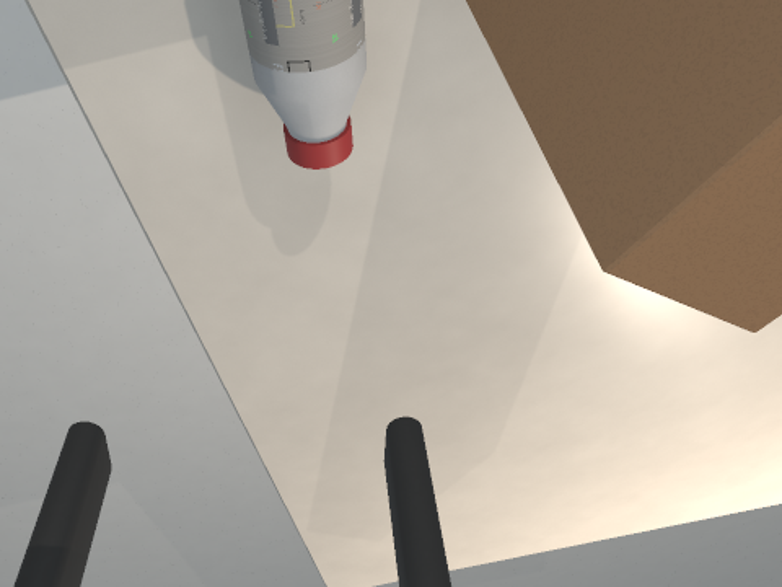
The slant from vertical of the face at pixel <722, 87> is 0°.
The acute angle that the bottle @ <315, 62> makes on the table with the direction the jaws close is 84°.
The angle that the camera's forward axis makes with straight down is 50°.
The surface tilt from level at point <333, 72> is 19°.
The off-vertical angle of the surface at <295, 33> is 79°.
